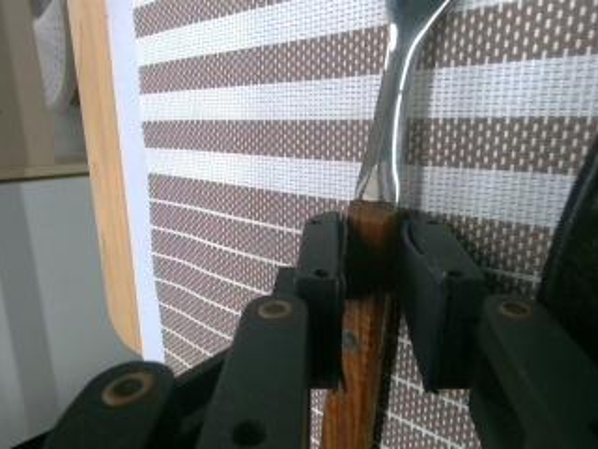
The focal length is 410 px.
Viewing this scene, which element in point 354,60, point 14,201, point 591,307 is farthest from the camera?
point 14,201

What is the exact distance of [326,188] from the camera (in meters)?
0.12

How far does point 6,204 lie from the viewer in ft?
3.39

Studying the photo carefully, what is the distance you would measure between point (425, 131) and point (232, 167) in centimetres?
7.5

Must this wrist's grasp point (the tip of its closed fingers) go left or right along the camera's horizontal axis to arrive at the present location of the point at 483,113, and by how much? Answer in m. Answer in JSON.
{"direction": "right", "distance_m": 0.022}

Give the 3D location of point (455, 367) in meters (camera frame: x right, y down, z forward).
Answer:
(0.028, 0.026, 0.071)

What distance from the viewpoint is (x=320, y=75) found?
114 mm

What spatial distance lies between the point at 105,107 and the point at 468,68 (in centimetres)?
23.1

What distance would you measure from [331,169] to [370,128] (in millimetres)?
18

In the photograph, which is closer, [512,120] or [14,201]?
[512,120]

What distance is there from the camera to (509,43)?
0.08 meters

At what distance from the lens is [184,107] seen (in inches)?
6.30

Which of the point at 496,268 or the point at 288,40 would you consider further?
the point at 288,40

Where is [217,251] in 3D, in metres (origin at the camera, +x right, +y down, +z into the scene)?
(-0.031, 0.011, 0.162)

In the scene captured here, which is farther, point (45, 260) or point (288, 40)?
point (45, 260)

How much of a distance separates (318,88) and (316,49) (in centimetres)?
1.1

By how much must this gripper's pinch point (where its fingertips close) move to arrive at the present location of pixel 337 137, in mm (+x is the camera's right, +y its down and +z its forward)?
(-8, -32, 2)

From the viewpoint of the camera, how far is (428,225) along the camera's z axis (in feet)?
0.29

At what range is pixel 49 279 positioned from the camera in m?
1.10

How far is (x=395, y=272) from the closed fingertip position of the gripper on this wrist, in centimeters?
2.2

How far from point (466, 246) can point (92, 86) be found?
25.5cm

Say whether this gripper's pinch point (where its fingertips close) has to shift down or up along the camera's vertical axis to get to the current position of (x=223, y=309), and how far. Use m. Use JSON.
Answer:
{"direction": "down", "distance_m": 0.027}

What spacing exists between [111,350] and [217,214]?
4.053ft

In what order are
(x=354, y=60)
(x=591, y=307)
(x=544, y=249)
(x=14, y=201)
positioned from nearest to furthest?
(x=591, y=307) < (x=544, y=249) < (x=354, y=60) < (x=14, y=201)

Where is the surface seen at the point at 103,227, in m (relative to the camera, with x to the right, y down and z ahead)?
(-0.133, 0.002, 0.289)

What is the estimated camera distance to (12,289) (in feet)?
3.44

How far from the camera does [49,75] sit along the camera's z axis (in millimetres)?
1538
